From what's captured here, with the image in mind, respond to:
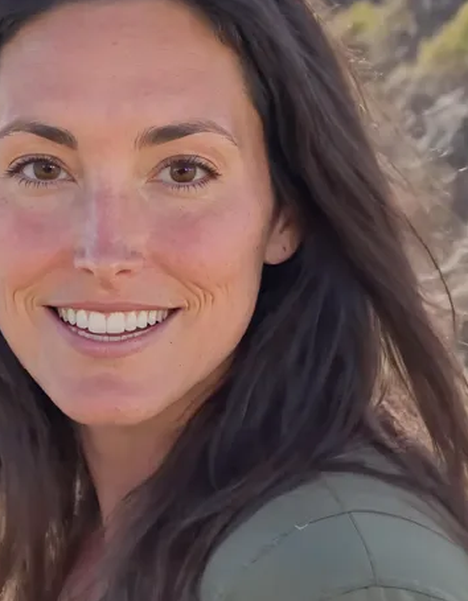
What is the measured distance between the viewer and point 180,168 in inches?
54.1

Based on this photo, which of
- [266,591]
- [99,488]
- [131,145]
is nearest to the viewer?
[266,591]

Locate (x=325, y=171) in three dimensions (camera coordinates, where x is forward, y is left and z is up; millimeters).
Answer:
(1486, -127, 180)

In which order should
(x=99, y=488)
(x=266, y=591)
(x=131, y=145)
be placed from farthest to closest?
(x=99, y=488) → (x=131, y=145) → (x=266, y=591)

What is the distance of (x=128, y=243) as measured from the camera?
4.38 ft

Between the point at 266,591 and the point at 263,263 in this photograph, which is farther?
the point at 263,263

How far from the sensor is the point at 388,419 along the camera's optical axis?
56.8 inches

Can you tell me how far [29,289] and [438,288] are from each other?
1.57 meters

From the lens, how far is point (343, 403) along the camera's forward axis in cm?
138

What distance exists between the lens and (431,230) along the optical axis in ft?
5.79

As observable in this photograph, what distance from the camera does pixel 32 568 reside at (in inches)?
69.5

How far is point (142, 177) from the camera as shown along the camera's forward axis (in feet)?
4.47

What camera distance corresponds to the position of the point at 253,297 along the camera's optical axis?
1460 millimetres

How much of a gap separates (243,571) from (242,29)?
2.35 ft

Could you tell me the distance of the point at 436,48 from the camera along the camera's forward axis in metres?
7.19

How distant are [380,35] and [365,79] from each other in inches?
282

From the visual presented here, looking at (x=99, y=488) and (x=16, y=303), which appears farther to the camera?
(x=99, y=488)

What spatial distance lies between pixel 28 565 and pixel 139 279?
66 centimetres

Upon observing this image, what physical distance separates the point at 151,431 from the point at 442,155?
4.86 metres

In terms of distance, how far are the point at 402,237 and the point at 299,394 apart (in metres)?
0.28

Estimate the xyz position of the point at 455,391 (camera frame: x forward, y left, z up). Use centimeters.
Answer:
(152, -31, -13)

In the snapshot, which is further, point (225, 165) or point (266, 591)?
point (225, 165)

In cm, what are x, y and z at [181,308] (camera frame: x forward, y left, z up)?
(139, 7, -1)
